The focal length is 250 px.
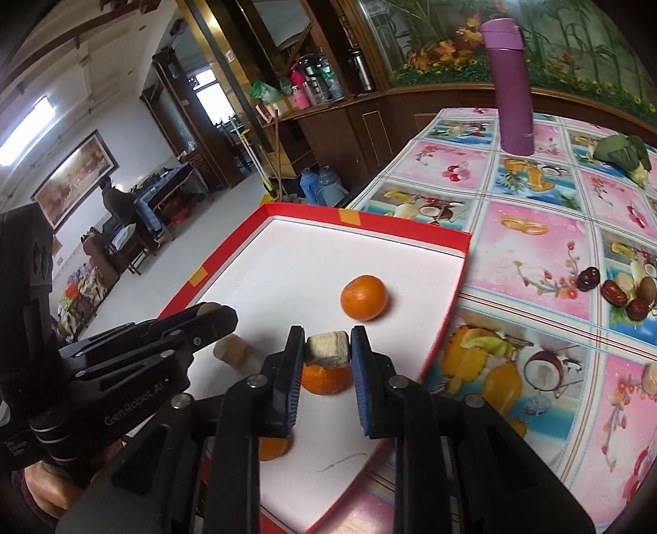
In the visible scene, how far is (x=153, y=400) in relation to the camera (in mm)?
69

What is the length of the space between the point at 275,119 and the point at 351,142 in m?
0.63

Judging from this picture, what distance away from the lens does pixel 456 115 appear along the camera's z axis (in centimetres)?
43.0

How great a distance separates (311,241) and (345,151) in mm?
1364

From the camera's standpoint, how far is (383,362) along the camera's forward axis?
9.3 cm

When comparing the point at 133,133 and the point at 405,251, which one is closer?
the point at 405,251

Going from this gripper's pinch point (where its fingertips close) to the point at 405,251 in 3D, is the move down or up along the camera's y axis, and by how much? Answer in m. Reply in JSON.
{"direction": "up", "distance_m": 0.055}

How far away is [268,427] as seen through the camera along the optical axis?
0.07 m

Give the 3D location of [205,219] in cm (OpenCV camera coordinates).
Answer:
(-152.2, -65.5, 292.0)

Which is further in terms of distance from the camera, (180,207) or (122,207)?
(180,207)

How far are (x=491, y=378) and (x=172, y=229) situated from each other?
4095 millimetres

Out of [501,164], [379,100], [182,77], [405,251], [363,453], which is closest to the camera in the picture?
[363,453]

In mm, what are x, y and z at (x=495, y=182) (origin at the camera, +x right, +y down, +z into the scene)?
(217, -113, 255)

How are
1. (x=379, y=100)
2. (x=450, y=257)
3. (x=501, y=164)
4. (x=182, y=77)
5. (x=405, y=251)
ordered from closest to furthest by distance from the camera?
(x=450, y=257)
(x=405, y=251)
(x=501, y=164)
(x=379, y=100)
(x=182, y=77)

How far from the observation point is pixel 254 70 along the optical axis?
1.45 meters

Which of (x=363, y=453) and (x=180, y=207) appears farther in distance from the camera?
(x=180, y=207)

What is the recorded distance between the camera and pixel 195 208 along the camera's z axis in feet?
11.56

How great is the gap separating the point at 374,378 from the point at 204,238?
9.136 ft

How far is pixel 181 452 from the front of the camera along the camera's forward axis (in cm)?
4.7

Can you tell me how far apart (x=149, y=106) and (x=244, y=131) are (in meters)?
3.26

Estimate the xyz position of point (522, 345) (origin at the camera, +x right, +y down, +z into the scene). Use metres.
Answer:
(0.138, 0.052, 0.132)

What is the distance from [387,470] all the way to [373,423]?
9.4cm

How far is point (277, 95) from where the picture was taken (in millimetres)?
1495

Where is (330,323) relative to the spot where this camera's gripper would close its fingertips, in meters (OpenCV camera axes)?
(0.003, 0.005, 0.070)

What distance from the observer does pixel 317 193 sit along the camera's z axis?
163.5cm

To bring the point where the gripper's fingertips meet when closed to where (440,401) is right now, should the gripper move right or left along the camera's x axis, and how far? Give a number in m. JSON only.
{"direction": "right", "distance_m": 0.038}

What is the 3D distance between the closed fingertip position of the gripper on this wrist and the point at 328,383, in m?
0.04
